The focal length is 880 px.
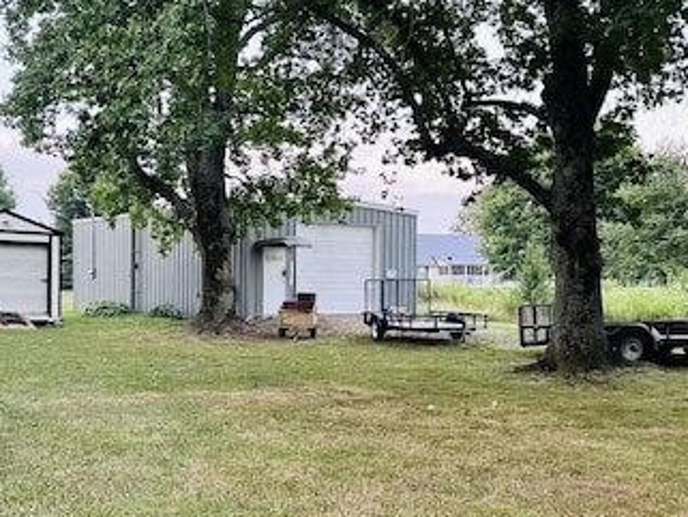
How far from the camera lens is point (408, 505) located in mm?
4716

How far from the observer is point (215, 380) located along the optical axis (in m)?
10.1

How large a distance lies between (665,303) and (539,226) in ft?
62.6

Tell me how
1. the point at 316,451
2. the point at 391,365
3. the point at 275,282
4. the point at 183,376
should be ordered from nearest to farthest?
the point at 316,451, the point at 183,376, the point at 391,365, the point at 275,282

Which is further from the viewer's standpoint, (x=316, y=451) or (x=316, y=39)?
(x=316, y=39)

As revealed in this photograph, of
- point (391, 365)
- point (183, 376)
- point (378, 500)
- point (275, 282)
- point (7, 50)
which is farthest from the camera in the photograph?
point (275, 282)

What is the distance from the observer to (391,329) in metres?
16.5

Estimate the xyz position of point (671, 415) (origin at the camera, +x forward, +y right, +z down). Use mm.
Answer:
(8410, 3042, 1470)

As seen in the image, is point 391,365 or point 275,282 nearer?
point 391,365

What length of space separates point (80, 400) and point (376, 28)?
6.67m

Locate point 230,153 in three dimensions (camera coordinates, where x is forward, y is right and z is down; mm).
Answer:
(18003, -2356, -2153)

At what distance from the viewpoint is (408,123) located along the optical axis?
1308cm

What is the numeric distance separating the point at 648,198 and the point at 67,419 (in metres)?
34.8

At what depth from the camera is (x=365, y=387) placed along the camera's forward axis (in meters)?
9.87

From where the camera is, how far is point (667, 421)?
8.02 m

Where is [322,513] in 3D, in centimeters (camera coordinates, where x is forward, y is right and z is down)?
(446, -11, 132)

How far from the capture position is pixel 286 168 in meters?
17.6

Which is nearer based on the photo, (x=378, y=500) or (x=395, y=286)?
(x=378, y=500)

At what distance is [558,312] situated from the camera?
11.5 meters

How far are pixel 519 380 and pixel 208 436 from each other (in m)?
5.29

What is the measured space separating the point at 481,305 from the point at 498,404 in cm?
1884

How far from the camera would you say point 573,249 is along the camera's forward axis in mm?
11320

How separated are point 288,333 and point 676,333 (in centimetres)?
752
